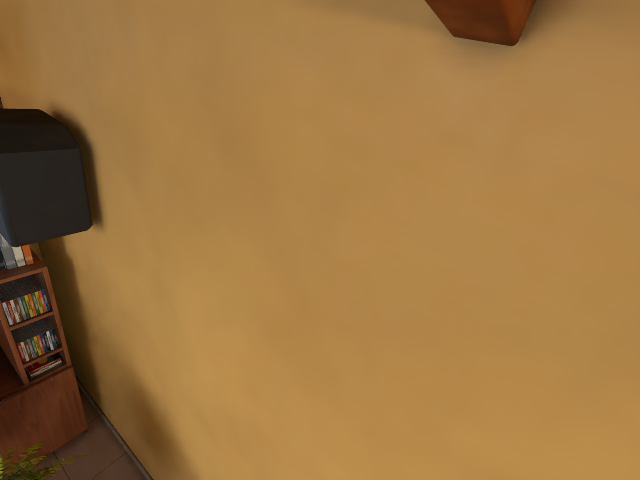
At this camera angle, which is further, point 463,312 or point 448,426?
point 448,426

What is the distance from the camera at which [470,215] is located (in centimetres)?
41.4

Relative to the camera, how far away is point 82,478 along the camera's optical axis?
177.8 centimetres

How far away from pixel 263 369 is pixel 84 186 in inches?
32.45

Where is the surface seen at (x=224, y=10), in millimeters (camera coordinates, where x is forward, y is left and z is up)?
(548, 162, 390)

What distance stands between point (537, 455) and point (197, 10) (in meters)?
0.90

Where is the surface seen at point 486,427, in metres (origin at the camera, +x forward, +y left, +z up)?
(0.490, -0.253, -0.285)

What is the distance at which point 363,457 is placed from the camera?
26.76 inches

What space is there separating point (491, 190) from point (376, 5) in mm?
273

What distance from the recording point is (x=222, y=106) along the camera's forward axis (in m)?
0.62

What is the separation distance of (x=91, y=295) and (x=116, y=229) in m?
0.59

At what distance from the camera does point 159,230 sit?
2.981 feet

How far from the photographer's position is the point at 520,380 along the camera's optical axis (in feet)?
1.44

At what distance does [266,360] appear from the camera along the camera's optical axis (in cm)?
78.6

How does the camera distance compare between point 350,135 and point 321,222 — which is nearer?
point 350,135

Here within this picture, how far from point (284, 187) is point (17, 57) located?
127.9cm

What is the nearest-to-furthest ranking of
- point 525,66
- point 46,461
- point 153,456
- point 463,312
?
point 525,66 → point 463,312 → point 153,456 → point 46,461

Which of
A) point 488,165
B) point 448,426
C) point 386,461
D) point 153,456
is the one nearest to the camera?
point 488,165

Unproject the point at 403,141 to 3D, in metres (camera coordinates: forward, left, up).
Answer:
(0.437, -0.113, 0.133)

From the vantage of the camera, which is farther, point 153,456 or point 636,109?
point 153,456

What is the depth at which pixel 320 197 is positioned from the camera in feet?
1.79

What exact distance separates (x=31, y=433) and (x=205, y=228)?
5.906 ft

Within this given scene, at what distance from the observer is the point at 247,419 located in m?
0.93
